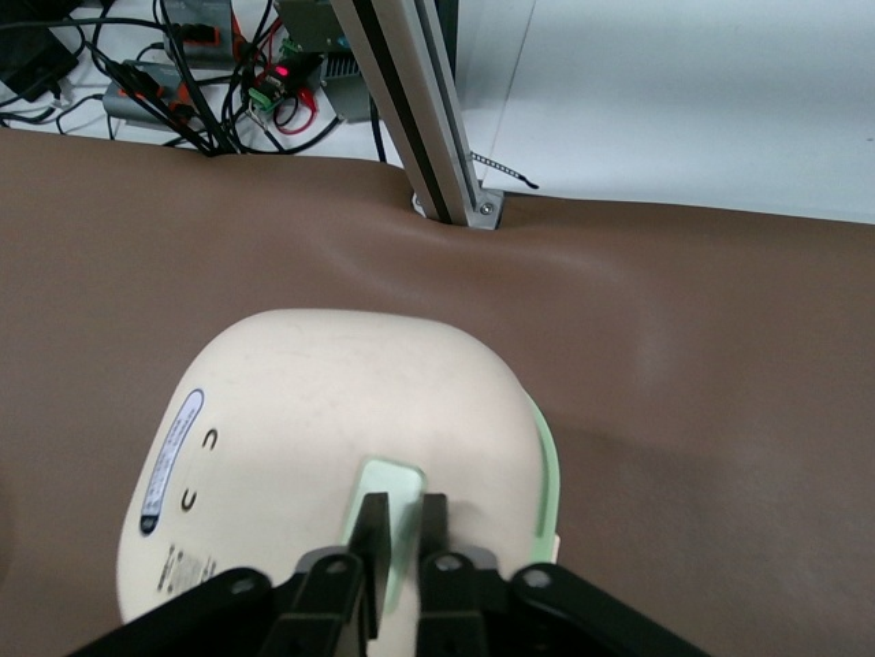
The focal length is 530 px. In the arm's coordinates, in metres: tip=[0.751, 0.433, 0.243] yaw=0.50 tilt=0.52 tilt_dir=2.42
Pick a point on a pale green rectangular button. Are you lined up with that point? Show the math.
Pale green rectangular button: at (390, 482)
Where the gripper would land: (418, 511)
Error right in the picture ≈ -0.010 m
Error up in the picture ≈ 0.009 m
Picture right, in the arm's axes = (cos(yaw), sin(yaw)) = (cos(0.50), sin(0.50)) = (0.878, 0.479)
Picture up, in the arm's axes = (-sin(yaw), cos(yaw)) = (-0.479, 0.878)
Move = error right * picture right + error up * picture up = -0.010 * (0.878, 0.479) + 0.009 * (-0.479, 0.878) = (-0.013, 0.003) m
Target = tip + move = (0.751, 0.433) + (-0.013, 0.003) = (0.738, 0.436) m
Distance to move = sqrt((-0.013)^2 + 0.003^2) = 0.013 m
Lined up (within 0.02 m)? 0.013 < 0.02, so yes
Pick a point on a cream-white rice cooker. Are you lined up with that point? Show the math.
Cream-white rice cooker: at (316, 412)
Where the gripper would land: (418, 511)
Error right in the picture ≈ -0.039 m
Error up in the picture ≈ 0.034 m
Picture right, in the arm's axes = (cos(yaw), sin(yaw)) = (cos(0.50), sin(0.50)) = (0.878, 0.479)
Picture up, in the arm's axes = (-sin(yaw), cos(yaw)) = (-0.479, 0.878)
Move = error right * picture right + error up * picture up = -0.039 * (0.878, 0.479) + 0.034 * (-0.479, 0.878) = (-0.051, 0.011) m
Target = tip + move = (0.751, 0.433) + (-0.051, 0.011) = (0.700, 0.444) m
Distance to move = sqrt((-0.051)^2 + 0.011^2) = 0.052 m
Lined up (within 0.02 m)? 0.052 >= 0.02, so no
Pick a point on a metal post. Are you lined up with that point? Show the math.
Metal post: at (425, 111)
Where the gripper would land: (418, 511)
Error right in the picture ≈ -0.017 m
Error up in the picture ≈ 0.235 m
Picture right, in the arm's axes = (cos(yaw), sin(yaw)) = (cos(0.50), sin(0.50)) = (0.878, 0.479)
Picture up, in the arm's axes = (-sin(yaw), cos(yaw)) = (-0.479, 0.878)
Move = error right * picture right + error up * picture up = -0.017 * (0.878, 0.479) + 0.235 * (-0.479, 0.878) = (-0.127, 0.198) m
Target = tip + move = (0.751, 0.433) + (-0.127, 0.198) = (0.624, 0.631) m
Distance to move = sqrt((-0.127)^2 + 0.198^2) = 0.235 m
Lined up (within 0.02 m)? 0.235 >= 0.02, so no
